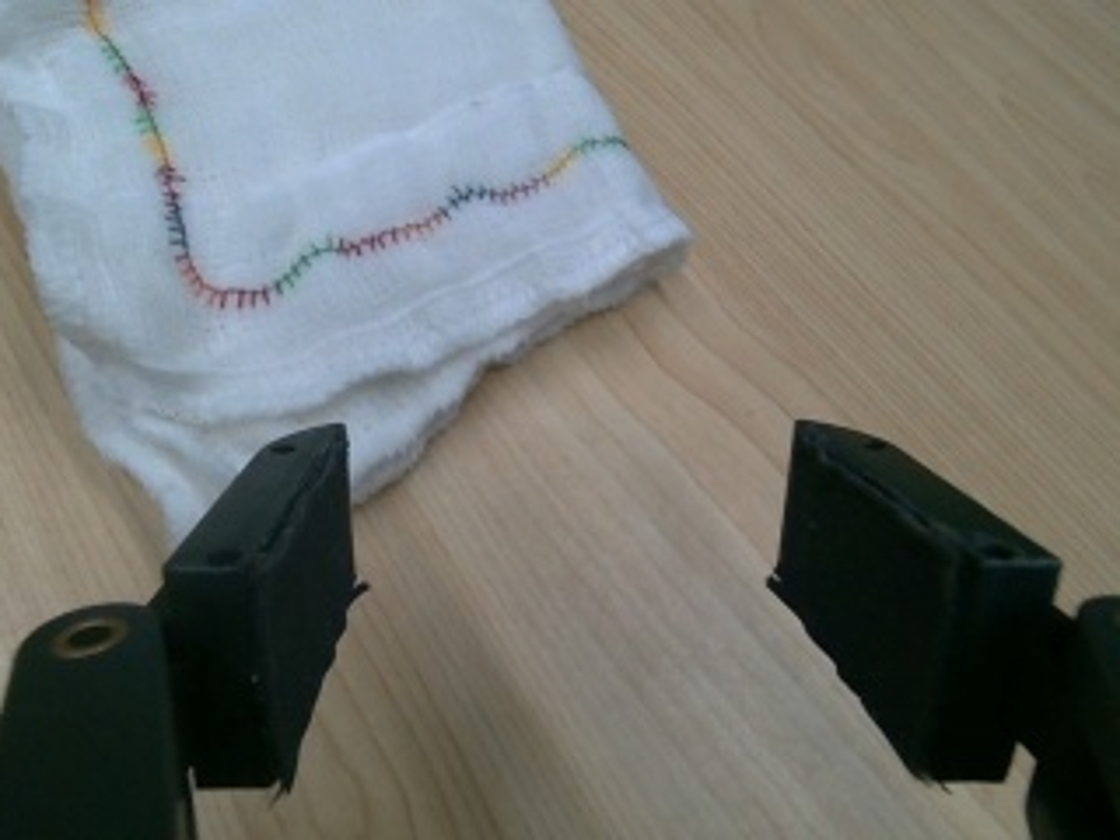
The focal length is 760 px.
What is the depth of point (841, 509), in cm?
8.5
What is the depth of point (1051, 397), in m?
0.206
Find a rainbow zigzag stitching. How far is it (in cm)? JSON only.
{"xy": [337, 246], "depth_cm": 15.6}
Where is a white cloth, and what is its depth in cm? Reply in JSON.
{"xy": [337, 201], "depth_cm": 16.0}
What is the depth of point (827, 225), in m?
0.219
